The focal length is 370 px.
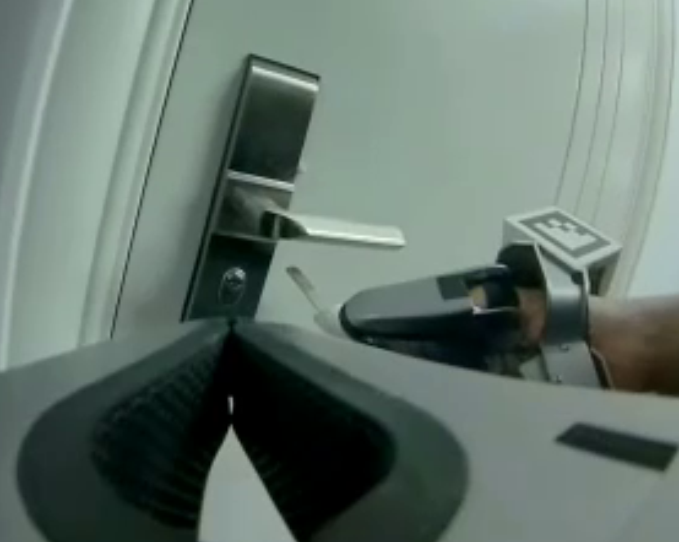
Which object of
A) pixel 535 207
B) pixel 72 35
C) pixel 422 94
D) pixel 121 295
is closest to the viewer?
pixel 72 35

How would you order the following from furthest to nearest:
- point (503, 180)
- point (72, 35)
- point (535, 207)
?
point (535, 207)
point (503, 180)
point (72, 35)

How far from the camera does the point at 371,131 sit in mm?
358

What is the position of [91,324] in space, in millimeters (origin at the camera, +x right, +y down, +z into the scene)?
(-215, 62, 295)

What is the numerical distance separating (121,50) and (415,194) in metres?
0.332

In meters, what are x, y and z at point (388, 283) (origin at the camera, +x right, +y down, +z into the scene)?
(0.056, 0.014, 0.452)

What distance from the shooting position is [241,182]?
0.301 meters

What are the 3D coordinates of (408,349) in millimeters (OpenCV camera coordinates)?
(43, 49, 248)

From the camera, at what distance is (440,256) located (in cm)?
47.8

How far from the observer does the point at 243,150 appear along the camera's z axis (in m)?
0.291

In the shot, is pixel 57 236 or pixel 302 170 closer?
pixel 57 236

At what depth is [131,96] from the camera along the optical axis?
0.747ft

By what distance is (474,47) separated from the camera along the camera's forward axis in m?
0.386

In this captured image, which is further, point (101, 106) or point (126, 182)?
point (126, 182)

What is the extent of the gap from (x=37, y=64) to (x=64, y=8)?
0.047 meters

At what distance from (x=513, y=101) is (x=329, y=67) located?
27.5 centimetres

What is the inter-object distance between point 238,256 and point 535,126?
436 millimetres

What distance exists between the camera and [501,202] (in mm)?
502

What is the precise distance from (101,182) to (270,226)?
0.147 meters

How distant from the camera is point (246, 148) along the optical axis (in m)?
0.291

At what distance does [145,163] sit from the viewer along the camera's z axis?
26.1 cm

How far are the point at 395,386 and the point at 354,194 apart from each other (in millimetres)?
308

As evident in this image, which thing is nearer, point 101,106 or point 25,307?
point 101,106
